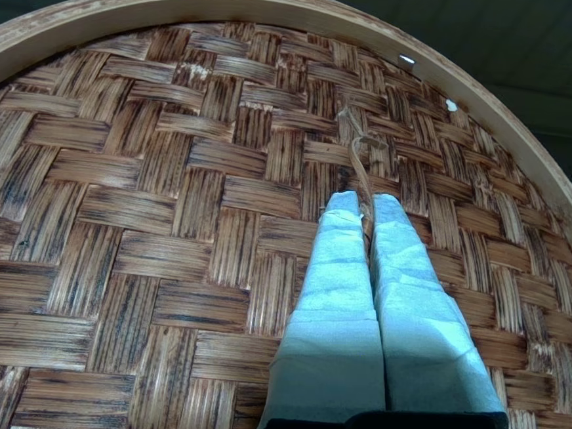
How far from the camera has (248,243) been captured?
142 mm

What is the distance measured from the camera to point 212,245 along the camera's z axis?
0.451 feet

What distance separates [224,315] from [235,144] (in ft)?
0.212

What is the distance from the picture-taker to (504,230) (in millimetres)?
167

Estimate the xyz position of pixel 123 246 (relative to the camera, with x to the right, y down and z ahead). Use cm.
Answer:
(-5.0, 1.0, 13.6)

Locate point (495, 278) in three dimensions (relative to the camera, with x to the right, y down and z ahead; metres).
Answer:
(0.080, 0.024, 0.154)

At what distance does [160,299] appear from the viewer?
13.1 centimetres

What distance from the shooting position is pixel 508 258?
160 mm

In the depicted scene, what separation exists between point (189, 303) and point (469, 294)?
98 mm

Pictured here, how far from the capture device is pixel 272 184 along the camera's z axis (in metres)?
0.155

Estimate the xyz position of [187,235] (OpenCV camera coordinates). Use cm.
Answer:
(-3.0, 0.7, 13.7)

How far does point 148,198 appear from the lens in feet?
0.469

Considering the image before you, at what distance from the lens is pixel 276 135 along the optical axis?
0.558 feet

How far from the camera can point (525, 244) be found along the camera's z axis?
0.167 metres

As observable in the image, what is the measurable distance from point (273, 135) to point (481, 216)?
91mm
